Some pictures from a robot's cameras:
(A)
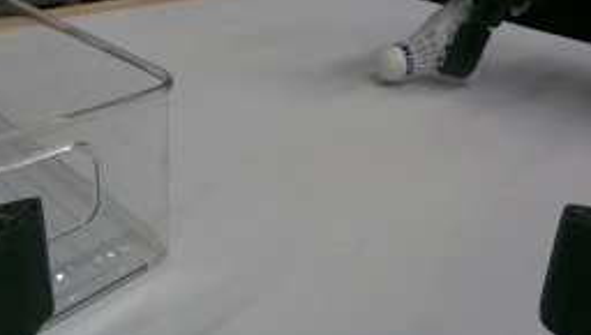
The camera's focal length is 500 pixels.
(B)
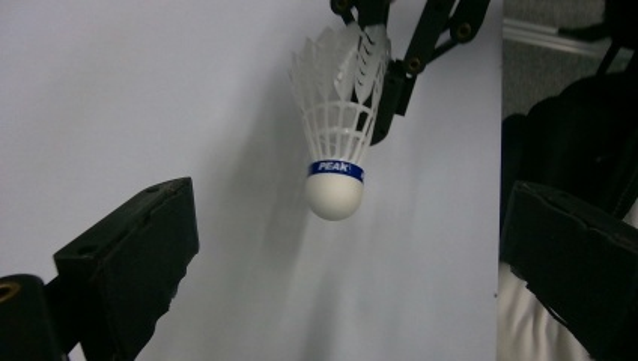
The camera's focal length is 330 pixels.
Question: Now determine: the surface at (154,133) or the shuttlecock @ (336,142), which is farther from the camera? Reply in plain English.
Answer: From the camera's viewpoint, the farther of the surface at (154,133) and the shuttlecock @ (336,142) is the surface at (154,133).

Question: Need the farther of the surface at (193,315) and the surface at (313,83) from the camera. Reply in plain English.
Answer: From the camera's viewpoint, the farther of the surface at (193,315) and the surface at (313,83) is the surface at (193,315).

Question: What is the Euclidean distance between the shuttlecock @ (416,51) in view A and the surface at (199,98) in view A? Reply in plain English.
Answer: Between the shuttlecock @ (416,51) in view A and the surface at (199,98) in view A, the distance is 16.9 centimetres.

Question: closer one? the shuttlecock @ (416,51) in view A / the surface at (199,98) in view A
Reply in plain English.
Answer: Of the shuttlecock @ (416,51) in view A and the surface at (199,98) in view A, the shallower in depth is the surface at (199,98) in view A.

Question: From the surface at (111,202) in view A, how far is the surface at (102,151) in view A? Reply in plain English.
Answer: The distance from the surface at (111,202) in view A to the surface at (102,151) in view A is 2.2 centimetres.

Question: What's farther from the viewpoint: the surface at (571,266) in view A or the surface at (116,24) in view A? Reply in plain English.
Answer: Seen from the camera, of the surface at (571,266) in view A and the surface at (116,24) in view A the further one is the surface at (116,24) in view A.

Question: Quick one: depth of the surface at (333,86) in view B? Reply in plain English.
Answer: The scene depth at the surface at (333,86) in view B is 14.2 centimetres.

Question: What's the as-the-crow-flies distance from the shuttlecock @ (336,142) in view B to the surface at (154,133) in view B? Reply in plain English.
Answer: The surface at (154,133) in view B lies at a distance from the shuttlecock @ (336,142) in view B of about 19.3 centimetres.

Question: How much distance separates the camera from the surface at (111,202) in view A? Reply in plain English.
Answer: The photo places the surface at (111,202) in view A at a depth of 16.4 centimetres.

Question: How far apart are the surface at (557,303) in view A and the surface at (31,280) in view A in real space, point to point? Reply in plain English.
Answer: Going straight from the surface at (557,303) in view A to the surface at (31,280) in view A covers 8.6 centimetres.

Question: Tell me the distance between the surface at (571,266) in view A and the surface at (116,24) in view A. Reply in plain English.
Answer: The surface at (116,24) in view A lies at a distance from the surface at (571,266) in view A of about 45.1 centimetres.

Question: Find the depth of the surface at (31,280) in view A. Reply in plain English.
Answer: The surface at (31,280) in view A sits 7.6 centimetres from the camera.

